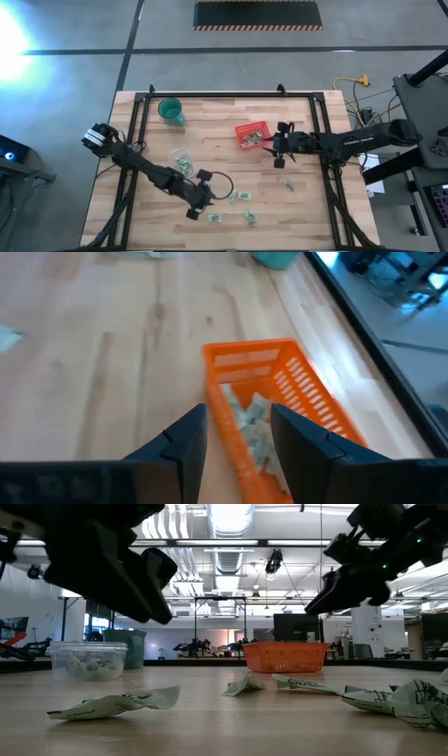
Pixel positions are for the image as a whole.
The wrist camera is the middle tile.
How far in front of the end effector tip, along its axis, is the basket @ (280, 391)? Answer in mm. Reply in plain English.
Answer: The forward offset of the basket @ (280, 391) from the gripper's fingertips along the gripper's axis is 148 mm.
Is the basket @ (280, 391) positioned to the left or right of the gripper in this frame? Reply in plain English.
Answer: From the hand's current position, the basket @ (280, 391) is to the right.
